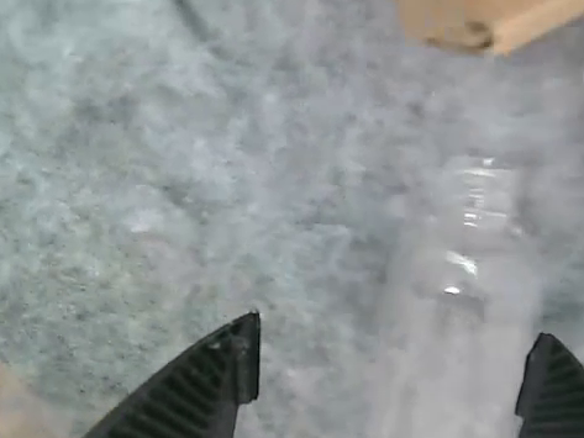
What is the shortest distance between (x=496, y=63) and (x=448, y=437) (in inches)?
4.98

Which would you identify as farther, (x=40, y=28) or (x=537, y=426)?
(x=40, y=28)

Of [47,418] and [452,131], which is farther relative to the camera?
[47,418]

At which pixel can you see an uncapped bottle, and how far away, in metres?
(456, 354), 0.183 metres

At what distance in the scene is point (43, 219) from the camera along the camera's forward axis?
16.5 centimetres

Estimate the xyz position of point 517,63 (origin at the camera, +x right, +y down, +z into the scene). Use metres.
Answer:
(0.063, -0.043, 0.156)

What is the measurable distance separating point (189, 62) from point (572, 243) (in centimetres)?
12.7

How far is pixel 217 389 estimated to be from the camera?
107 mm

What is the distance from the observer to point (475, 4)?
0.101m

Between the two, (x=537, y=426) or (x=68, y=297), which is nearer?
(x=537, y=426)

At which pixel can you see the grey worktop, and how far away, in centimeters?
(96, 133), 15.8 centimeters

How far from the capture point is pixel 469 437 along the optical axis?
19.3 centimetres

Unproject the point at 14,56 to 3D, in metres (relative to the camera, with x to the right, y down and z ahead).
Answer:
(-0.072, -0.042, 0.152)

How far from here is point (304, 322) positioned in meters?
0.177

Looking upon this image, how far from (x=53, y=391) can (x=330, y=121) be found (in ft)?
0.405

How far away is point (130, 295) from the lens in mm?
173

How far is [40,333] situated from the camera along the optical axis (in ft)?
0.578

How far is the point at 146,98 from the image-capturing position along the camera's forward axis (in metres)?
0.155

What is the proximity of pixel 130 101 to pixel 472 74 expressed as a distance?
9.5 centimetres
